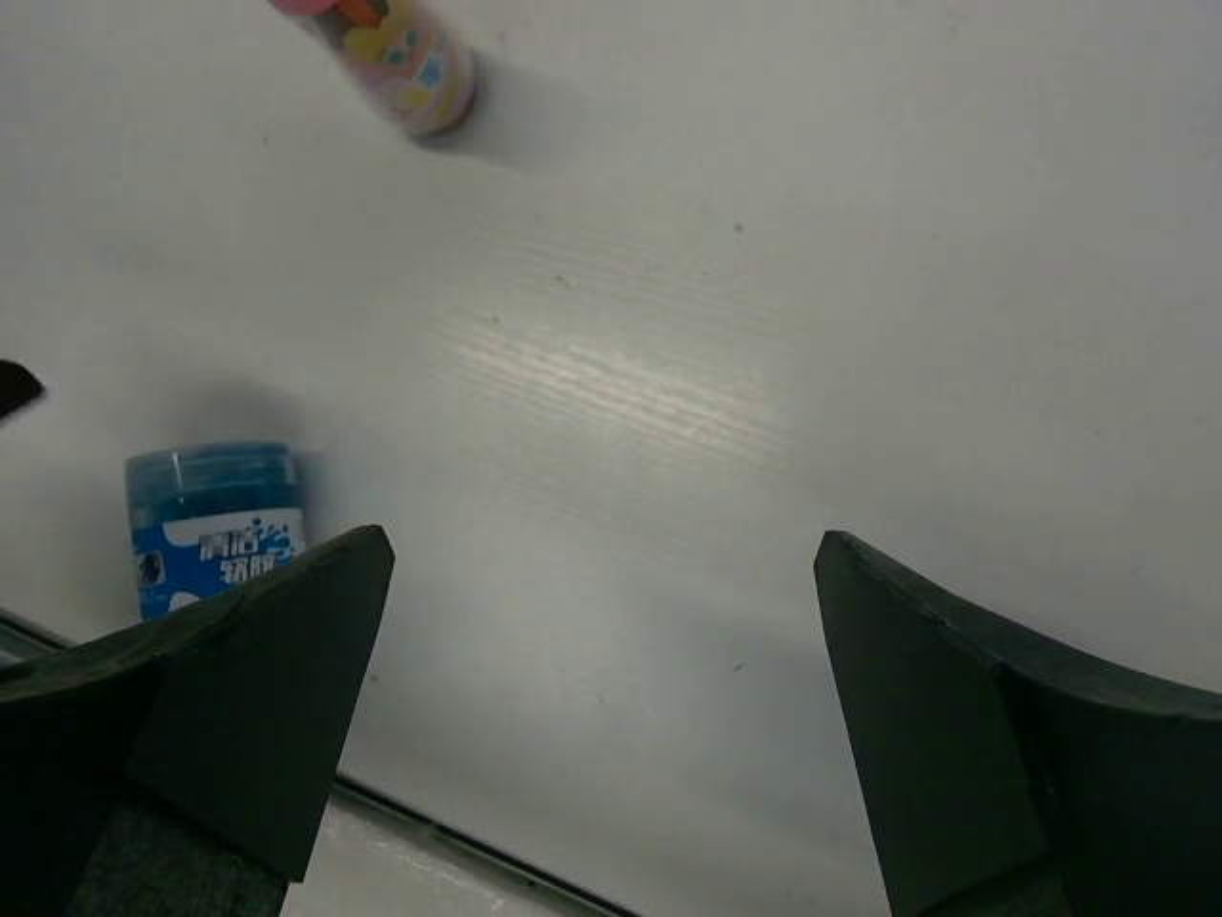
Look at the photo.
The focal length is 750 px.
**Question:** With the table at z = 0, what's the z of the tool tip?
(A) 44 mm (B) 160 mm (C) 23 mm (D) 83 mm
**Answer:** B

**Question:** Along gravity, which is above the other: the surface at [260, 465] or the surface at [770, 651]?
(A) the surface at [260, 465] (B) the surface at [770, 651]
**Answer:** A

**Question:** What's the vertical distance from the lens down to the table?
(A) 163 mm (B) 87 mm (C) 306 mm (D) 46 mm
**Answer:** C

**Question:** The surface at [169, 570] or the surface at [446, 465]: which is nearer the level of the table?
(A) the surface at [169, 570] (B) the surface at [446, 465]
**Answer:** B

